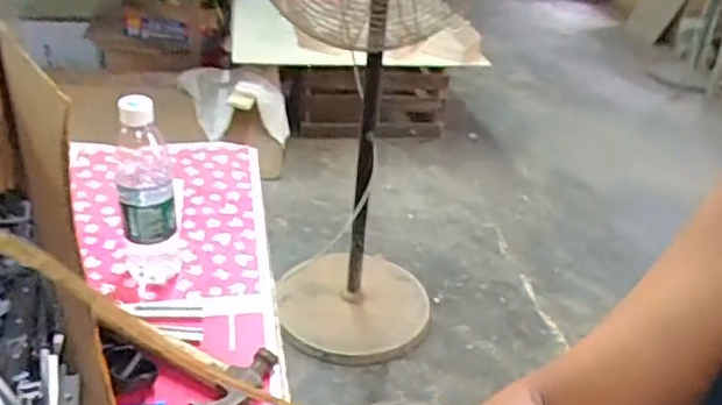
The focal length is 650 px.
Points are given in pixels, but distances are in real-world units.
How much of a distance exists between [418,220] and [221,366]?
4.614 ft

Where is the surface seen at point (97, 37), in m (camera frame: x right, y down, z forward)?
(-0.985, -0.615, 2.419)

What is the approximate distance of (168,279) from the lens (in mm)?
782

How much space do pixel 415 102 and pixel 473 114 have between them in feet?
1.373

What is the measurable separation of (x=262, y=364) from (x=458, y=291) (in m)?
1.169

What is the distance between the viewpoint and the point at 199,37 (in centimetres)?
252.9

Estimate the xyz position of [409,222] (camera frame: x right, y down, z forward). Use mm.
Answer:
(150, 63, 2007)

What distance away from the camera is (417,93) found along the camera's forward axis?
2.441m

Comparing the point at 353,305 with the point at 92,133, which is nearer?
the point at 353,305

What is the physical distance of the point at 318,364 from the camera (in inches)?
60.61

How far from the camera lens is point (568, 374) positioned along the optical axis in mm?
395

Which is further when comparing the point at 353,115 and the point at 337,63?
the point at 353,115

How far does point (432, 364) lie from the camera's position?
154.0 centimetres

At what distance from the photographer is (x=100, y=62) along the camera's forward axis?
98.46 inches

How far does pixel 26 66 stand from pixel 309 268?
1.270 meters

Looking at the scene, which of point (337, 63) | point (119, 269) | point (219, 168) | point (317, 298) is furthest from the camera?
point (337, 63)

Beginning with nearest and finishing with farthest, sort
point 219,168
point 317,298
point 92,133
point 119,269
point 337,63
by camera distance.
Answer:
point 119,269 → point 219,168 → point 317,298 → point 337,63 → point 92,133

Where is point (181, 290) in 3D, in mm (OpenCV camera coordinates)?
(-213, 104, 768)

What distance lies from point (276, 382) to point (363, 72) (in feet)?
5.288

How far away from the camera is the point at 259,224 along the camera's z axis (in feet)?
2.869

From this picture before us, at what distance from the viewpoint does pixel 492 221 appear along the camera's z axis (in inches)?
79.61

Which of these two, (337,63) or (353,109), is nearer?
(337,63)

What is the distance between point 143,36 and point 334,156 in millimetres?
876
